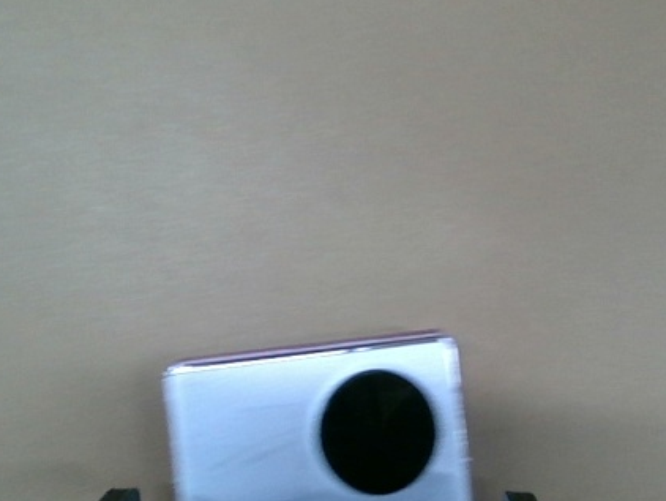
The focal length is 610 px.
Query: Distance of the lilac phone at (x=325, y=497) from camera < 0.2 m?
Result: Yep
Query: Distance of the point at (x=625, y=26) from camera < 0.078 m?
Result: Nope
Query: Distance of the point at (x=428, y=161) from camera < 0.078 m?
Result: Nope
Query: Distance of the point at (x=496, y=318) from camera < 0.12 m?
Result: Nope
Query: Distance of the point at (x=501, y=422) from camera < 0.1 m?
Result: Nope
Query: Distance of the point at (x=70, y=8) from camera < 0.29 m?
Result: Yep
